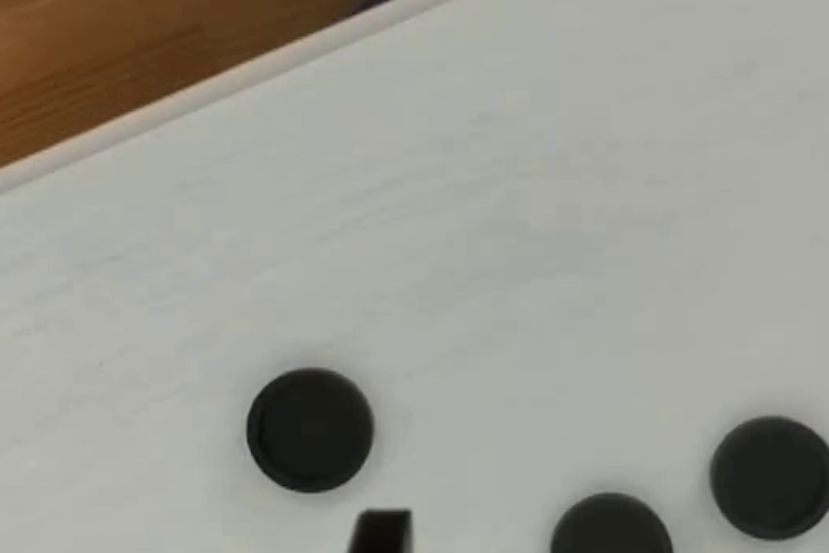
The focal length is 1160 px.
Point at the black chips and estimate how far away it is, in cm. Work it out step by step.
Pixel: (772, 475)
Endpoints: (728, 432), (818, 522)
Apparent size = √((818 − 728)² + (522 − 432)²) = 127 px
Real size ≈ 3.2 cm
Depth = focal length × real size / apparent size = 1160 × 3.2 / 127 = 29.2 cm
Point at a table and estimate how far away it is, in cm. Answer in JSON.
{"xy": [521, 207], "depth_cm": 28.5}
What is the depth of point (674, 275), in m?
0.287
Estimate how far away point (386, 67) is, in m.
0.280
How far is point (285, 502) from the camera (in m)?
0.297
